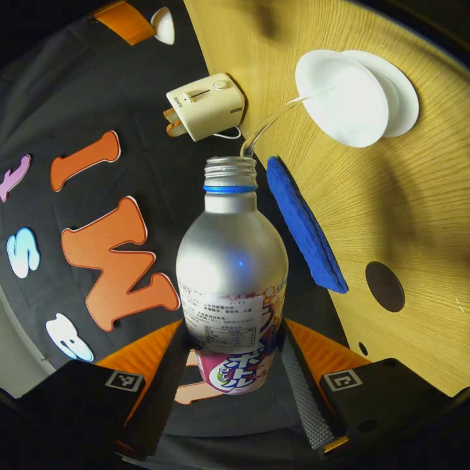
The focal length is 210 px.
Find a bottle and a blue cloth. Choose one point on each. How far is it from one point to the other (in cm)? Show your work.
Bottle: pixel (231, 252), depth ~ 9.2 cm
Blue cloth: pixel (301, 221), depth ~ 39.1 cm
Offset across the image ~ 14.3 cm
Depth offset = 39.1 - 9.2 = 29.9 cm
Distance = sqrt(offset across the image**2 + depth offset**2) = sqrt(14.3**2 + 29.9**2) = 33.1 cm
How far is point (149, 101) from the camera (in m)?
0.461
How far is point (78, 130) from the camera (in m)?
0.454
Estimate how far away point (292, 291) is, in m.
0.509
